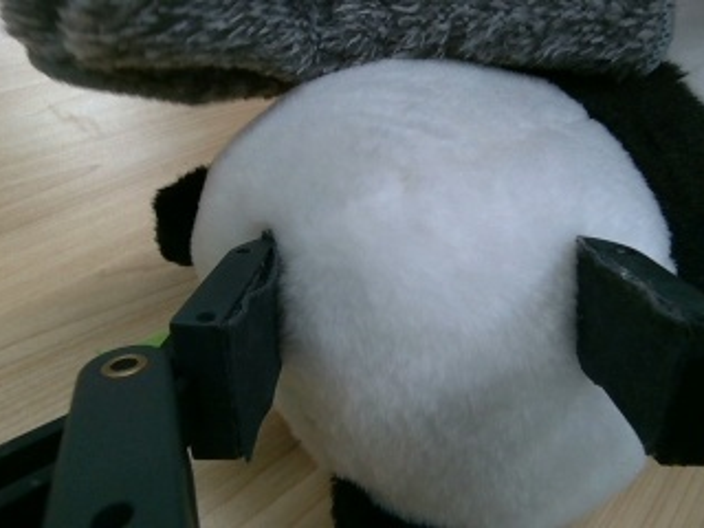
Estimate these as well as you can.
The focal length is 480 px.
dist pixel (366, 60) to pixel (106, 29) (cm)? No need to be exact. roughly 6 centimeters
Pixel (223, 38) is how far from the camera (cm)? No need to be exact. About 11 centimeters from the camera.
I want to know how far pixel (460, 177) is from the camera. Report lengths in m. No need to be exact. Estimated at 0.09 meters.
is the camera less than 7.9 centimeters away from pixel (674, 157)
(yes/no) No
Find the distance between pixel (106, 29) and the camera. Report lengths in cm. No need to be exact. Approximately 11 centimeters.
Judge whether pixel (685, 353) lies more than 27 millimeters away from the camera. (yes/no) Yes
